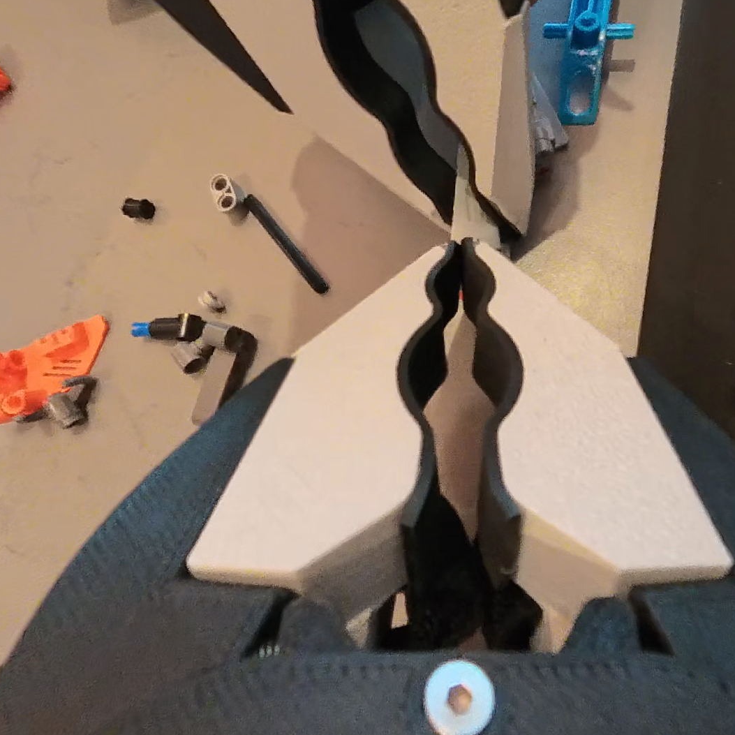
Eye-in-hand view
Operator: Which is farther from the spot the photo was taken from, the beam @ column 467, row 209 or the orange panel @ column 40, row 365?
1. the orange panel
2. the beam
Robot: 1. the orange panel
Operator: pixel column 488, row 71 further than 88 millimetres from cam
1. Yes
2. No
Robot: 1. Yes
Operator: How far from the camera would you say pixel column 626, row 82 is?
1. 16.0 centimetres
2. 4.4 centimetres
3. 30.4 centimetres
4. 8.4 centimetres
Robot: 1. 16.0 centimetres
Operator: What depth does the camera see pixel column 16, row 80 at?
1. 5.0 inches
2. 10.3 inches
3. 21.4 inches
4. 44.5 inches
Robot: 2. 10.3 inches
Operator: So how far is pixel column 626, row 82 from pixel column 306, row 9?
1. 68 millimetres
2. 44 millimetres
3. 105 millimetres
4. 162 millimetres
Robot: 3. 105 millimetres
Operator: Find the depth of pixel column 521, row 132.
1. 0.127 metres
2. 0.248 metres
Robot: 1. 0.127 metres
